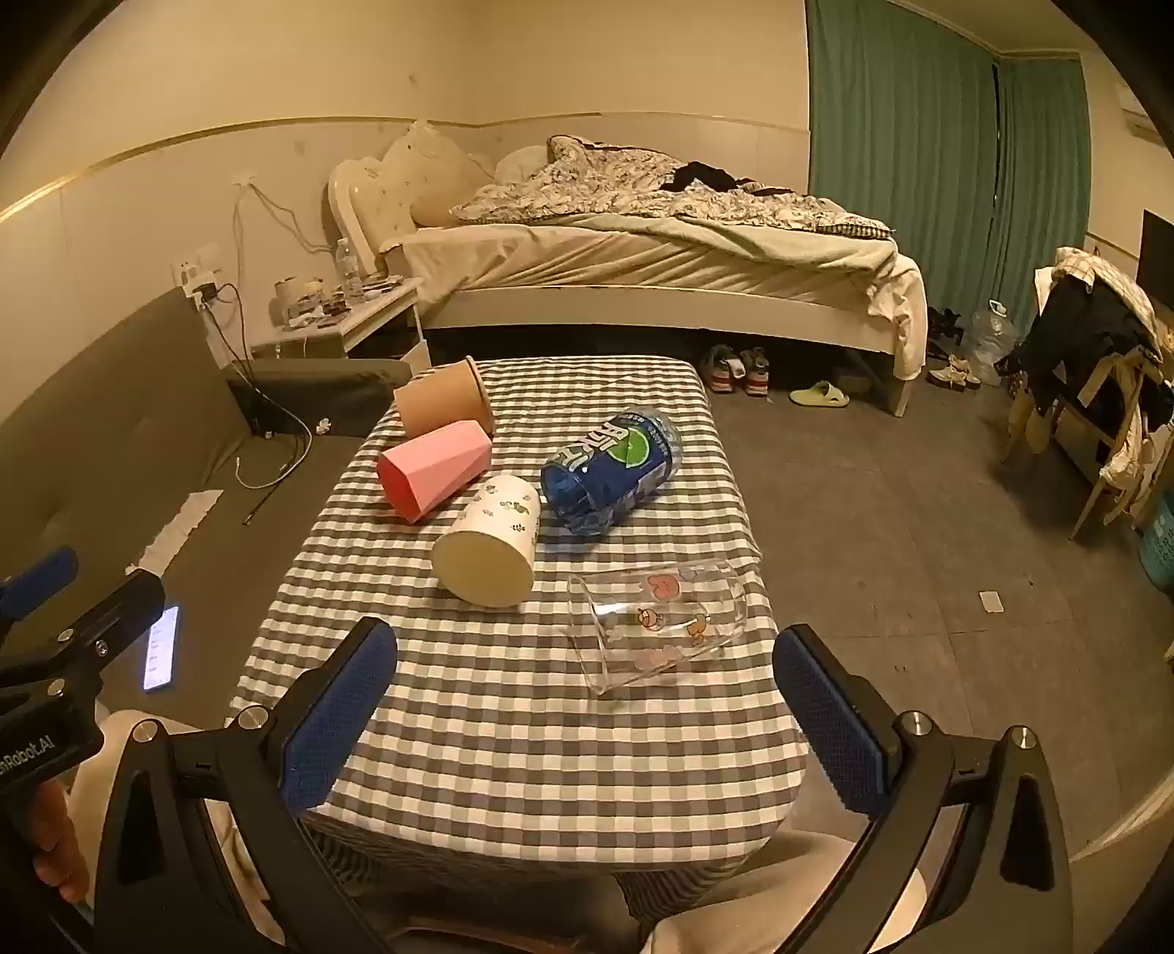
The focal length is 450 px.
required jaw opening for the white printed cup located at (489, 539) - 6.1 cm
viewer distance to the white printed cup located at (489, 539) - 27.7 cm
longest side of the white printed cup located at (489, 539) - 9.6 cm
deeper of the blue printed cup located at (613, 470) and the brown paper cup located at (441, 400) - the brown paper cup
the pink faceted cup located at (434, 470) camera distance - 36.2 cm
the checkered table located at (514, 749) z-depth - 23.2 cm
